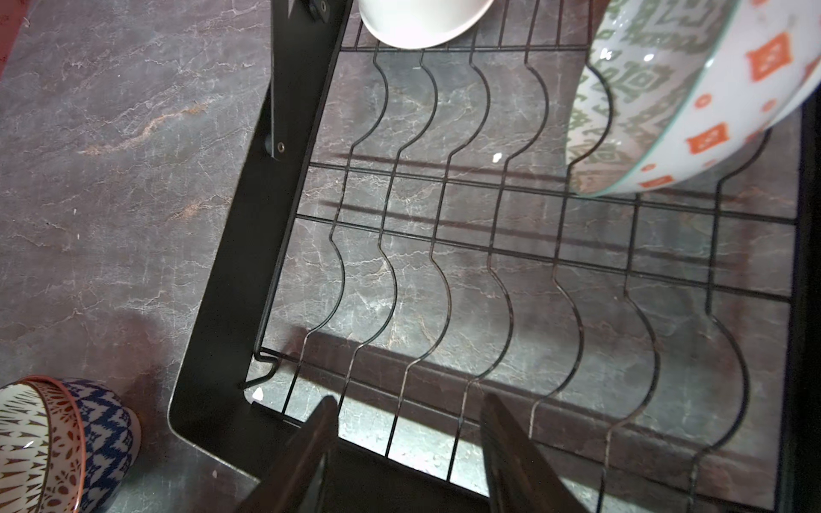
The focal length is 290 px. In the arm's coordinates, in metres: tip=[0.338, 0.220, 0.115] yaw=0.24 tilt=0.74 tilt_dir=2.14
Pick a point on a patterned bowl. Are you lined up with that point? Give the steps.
Patterned bowl: pixel (685, 50)
Where the gripper would land if lowered vertically: (445, 366)
Gap right in the picture ≈ 0.136 m
Gap up in the picture ≈ 0.155 m
Picture right, in the arm's axes = (cos(yaw), sin(yaw)) = (cos(0.24), sin(0.24)) = (0.971, 0.238)
Picture up, in the arm's axes = (-sin(yaw), cos(yaw)) = (-0.238, 0.971)
Move = gap right · picture right + gap up · picture up = 0.136 · (0.971, 0.238) + 0.155 · (-0.238, 0.971) = (0.095, 0.183) m
Goal = tip + move = (0.338, 0.220) + (0.095, 0.183) = (0.433, 0.403) m
Distance to move = √(0.095² + 0.183²) = 0.206 m
Lined up (within 0.02 m)? 0.206 ≥ 0.02, so no
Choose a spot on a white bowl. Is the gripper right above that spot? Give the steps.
White bowl: pixel (409, 24)
Where the gripper would land if lowered vertically: (445, 366)
Gap right in the picture ≈ -0.011 m
Gap up in the picture ≈ 0.209 m
Picture right, in the arm's axes = (cos(yaw), sin(yaw)) = (cos(0.24), sin(0.24)) = (0.971, 0.238)
Picture up, in the arm's axes = (-sin(yaw), cos(yaw)) = (-0.238, 0.971)
Move = gap right · picture right + gap up · picture up = -0.011 · (0.971, 0.238) + 0.209 · (-0.238, 0.971) = (-0.060, 0.200) m
Goal = tip + move = (0.338, 0.220) + (-0.060, 0.200) = (0.278, 0.420) m
Distance to move = √((-0.060)² + 0.200²) = 0.209 m
Lined up (within 0.02 m)? 0.209 ≥ 0.02, so no
